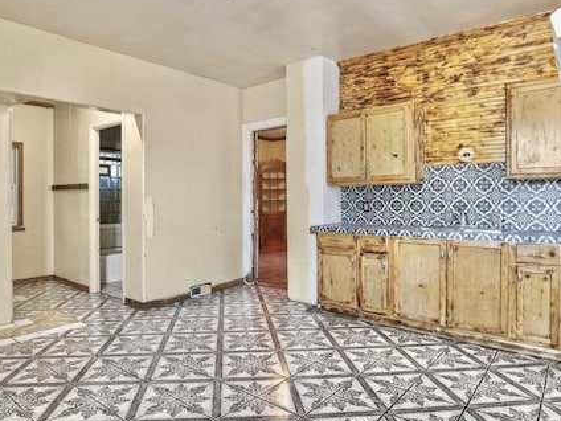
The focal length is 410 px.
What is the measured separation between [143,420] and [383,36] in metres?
3.73

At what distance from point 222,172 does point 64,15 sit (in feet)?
8.80

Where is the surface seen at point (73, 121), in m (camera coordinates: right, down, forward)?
(-2.91, -1.25, 5.51)

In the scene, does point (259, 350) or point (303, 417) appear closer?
point (303, 417)

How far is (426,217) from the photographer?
170 inches

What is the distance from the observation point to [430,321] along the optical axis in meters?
3.74

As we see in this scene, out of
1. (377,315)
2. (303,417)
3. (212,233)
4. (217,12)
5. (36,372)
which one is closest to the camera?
(303,417)

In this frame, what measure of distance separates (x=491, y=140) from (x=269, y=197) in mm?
6245

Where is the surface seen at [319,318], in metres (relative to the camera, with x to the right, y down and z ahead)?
(0.38, 1.07, 4.18)

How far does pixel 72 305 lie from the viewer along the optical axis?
456 cm

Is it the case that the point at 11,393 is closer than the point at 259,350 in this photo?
Yes

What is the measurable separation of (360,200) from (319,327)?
156 cm

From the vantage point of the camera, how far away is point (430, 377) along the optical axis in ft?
9.34

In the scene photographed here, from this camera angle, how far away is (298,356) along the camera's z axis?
10.4ft

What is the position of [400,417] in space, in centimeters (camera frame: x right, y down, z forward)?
(64, 112, 232)

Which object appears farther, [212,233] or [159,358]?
[212,233]

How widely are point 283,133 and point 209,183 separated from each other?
3914 millimetres

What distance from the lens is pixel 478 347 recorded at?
11.4ft

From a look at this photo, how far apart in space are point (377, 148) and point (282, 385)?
256 cm

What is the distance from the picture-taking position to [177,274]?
15.8 feet

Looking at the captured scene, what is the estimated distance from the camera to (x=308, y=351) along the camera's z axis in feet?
10.8

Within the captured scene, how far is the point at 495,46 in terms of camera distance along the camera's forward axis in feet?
12.5

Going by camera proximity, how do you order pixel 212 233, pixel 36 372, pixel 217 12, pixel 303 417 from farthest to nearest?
1. pixel 212 233
2. pixel 217 12
3. pixel 36 372
4. pixel 303 417
